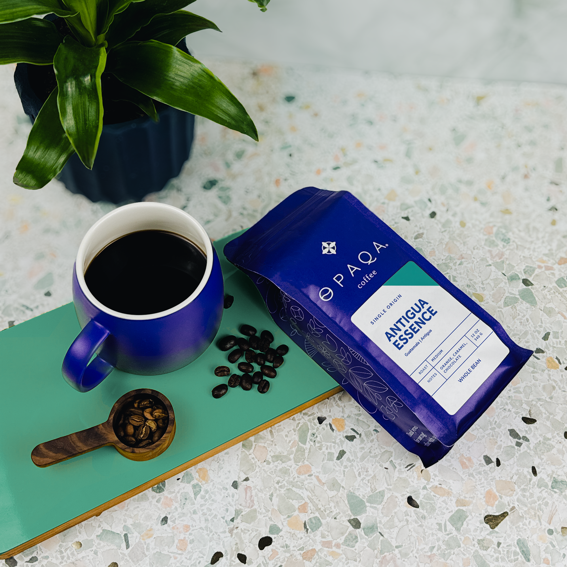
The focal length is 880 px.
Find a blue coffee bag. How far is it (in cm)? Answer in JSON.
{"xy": [378, 318], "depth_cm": 62.1}
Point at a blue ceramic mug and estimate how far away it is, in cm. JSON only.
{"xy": [141, 330], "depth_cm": 56.3}
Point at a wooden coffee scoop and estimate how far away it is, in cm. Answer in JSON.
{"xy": [115, 431], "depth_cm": 61.4}
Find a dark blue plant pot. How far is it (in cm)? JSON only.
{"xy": [124, 150], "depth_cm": 64.1}
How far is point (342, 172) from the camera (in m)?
0.774
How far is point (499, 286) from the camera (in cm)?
73.4
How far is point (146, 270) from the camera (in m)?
0.618
